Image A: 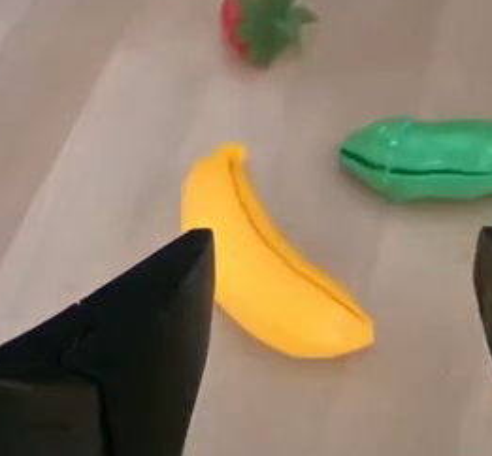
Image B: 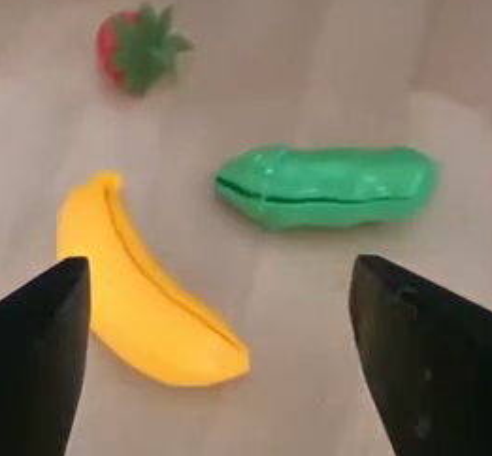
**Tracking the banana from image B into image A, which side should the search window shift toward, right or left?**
right

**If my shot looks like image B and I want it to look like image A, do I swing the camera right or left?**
left

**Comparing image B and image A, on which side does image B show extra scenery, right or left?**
right

